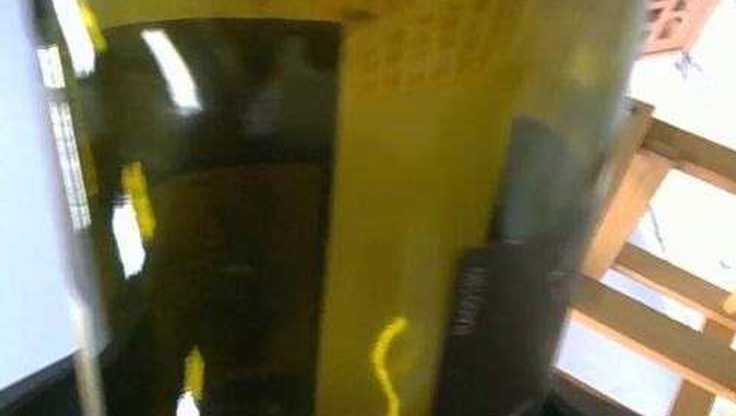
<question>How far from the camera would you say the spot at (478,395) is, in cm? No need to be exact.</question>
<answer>8 centimetres</answer>
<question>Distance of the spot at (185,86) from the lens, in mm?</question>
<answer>68 millimetres</answer>
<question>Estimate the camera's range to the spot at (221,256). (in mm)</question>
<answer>73 millimetres</answer>
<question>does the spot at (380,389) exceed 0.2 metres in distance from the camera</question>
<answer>nope</answer>
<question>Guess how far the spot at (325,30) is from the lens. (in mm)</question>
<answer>66 millimetres</answer>
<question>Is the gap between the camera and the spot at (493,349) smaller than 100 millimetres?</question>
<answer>yep</answer>
